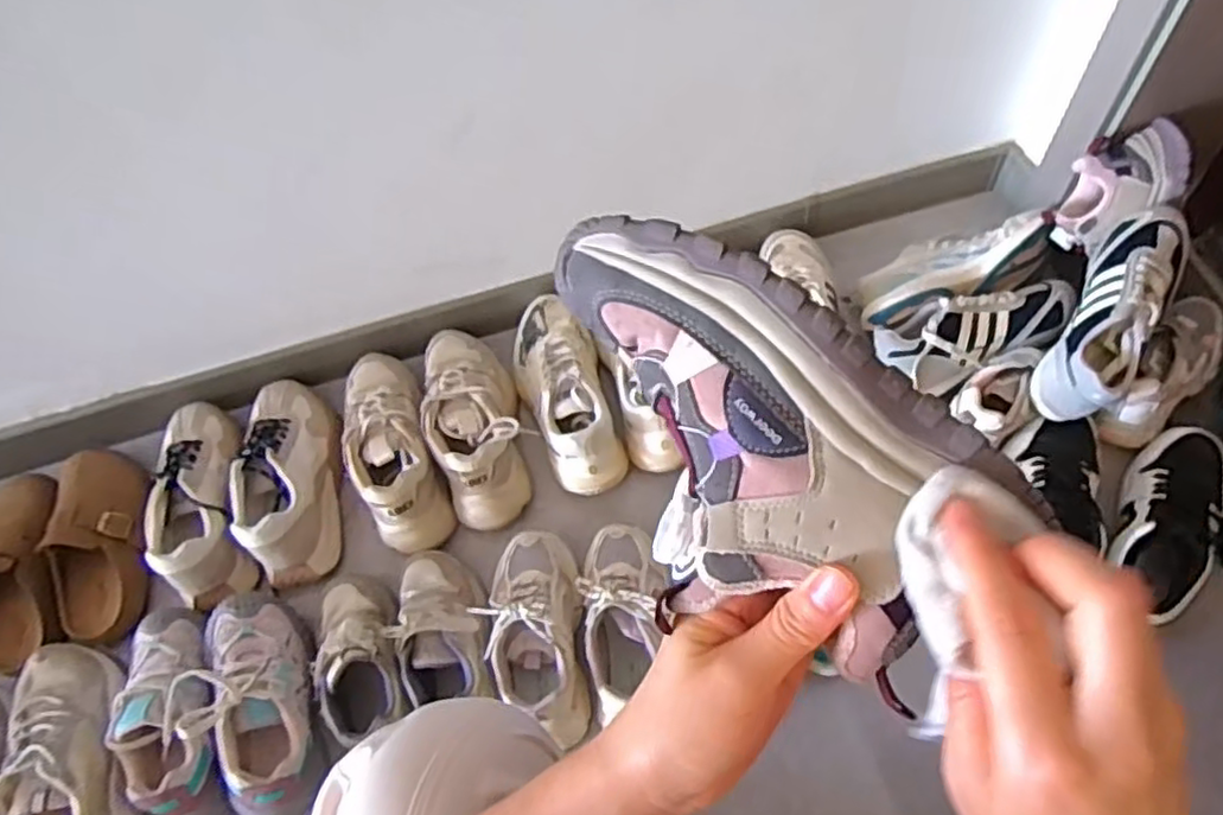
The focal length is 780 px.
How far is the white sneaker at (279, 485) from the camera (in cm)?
90.0
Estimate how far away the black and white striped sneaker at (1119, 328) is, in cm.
81.7
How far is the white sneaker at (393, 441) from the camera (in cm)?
89.9
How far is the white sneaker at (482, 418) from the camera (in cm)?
90.5
